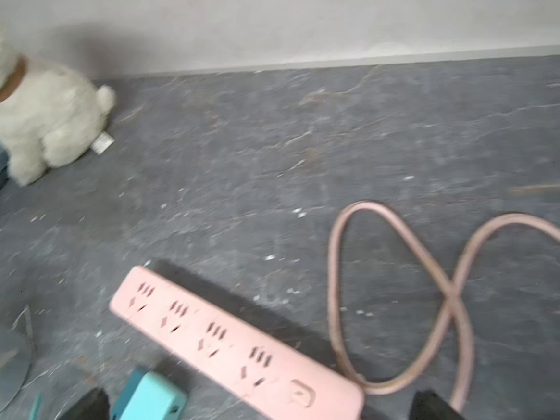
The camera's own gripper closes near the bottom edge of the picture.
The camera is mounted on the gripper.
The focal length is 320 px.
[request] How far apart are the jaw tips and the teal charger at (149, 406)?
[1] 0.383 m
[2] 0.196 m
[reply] [2] 0.196 m
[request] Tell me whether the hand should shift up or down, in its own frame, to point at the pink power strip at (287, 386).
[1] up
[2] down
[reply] [2] down
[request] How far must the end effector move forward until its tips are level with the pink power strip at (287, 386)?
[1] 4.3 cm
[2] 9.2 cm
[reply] [2] 9.2 cm
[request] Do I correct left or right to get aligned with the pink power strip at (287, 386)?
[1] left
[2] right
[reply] [2] right
